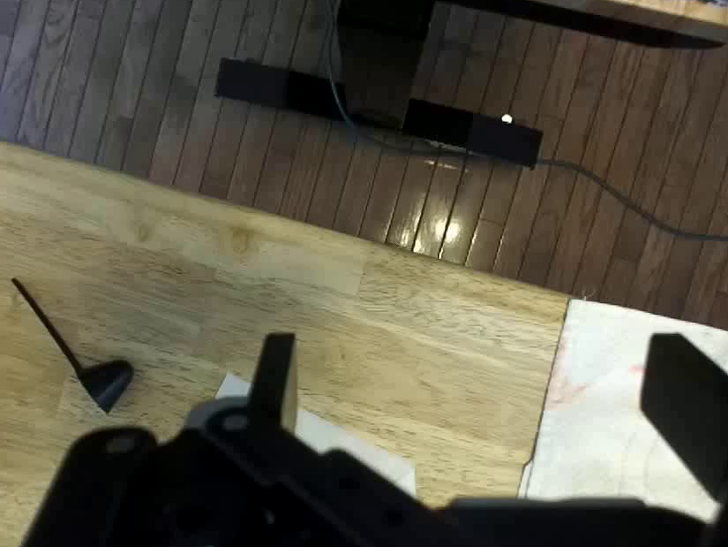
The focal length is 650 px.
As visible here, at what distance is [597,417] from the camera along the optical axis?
444mm

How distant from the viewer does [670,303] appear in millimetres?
1351

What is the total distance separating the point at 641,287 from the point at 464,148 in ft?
1.57

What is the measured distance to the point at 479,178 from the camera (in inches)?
52.96

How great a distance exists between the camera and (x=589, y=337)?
0.44 metres

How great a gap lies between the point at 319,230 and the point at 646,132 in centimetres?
111.7

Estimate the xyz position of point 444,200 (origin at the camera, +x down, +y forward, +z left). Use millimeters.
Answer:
(-151, 1344, -165)

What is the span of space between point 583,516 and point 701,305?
1.42 m

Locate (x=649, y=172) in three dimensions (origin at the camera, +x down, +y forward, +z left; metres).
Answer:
(-0.207, 1.347, -0.587)

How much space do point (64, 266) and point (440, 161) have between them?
0.99 meters

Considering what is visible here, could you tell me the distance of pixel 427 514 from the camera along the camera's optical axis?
8.6 cm

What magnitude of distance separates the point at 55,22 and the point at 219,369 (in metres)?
1.17

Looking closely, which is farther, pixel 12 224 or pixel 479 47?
pixel 479 47

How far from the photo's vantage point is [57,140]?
52.16 inches

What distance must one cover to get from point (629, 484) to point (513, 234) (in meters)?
0.94

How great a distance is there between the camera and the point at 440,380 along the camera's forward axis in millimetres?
443

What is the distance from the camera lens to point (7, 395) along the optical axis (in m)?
0.45

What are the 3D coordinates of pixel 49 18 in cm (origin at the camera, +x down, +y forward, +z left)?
(-52.0, 131.8, 64.3)

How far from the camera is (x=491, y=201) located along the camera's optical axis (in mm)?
1347

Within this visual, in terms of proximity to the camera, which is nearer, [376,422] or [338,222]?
[376,422]

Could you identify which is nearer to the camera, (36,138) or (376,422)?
(376,422)
